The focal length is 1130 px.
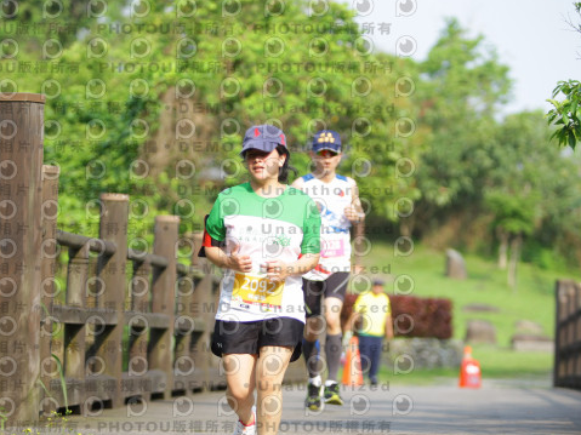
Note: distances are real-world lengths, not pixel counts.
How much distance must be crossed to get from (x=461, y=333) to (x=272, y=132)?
3671 centimetres

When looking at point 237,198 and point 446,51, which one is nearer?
point 237,198

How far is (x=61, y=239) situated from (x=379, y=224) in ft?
180

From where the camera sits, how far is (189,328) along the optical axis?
11.0 meters

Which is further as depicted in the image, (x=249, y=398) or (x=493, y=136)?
(x=493, y=136)

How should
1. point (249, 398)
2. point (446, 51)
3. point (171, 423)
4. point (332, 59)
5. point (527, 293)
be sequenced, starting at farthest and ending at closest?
point (446, 51), point (527, 293), point (332, 59), point (171, 423), point (249, 398)

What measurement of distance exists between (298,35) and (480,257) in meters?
39.2

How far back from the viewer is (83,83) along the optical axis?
106ft

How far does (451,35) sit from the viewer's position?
72.6 meters

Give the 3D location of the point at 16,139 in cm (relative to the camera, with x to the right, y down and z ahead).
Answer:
(-152, -43, 625)

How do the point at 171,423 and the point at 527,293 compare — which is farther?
the point at 527,293

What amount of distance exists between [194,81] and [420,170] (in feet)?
127

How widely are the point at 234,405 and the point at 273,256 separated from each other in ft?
2.45

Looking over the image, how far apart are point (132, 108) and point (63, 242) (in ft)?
46.8

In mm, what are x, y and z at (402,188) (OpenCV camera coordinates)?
(3403, -888, 34466)

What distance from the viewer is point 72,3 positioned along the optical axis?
60.4 meters

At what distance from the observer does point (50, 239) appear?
6.63 m

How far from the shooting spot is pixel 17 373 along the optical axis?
20.1 ft

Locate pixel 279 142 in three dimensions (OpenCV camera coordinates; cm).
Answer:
(-5, -36, 536)

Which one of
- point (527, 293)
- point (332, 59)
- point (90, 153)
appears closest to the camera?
point (90, 153)

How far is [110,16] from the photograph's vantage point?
5301 centimetres

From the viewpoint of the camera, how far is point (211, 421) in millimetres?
7710

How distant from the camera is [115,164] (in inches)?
817
